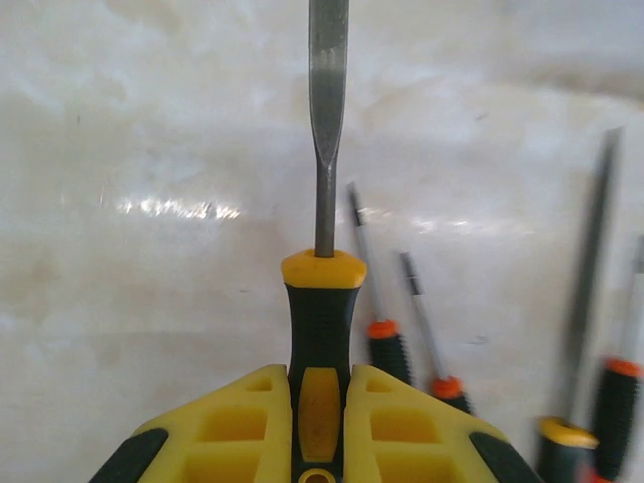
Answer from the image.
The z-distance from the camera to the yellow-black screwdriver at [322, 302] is 0.078 m.
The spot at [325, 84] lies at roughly 0.075 m from the camera.
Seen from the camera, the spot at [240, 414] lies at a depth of 0.071 m.
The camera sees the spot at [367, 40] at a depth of 0.137 m.
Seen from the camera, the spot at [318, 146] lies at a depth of 0.078 m.
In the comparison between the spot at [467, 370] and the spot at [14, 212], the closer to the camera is the spot at [14, 212].
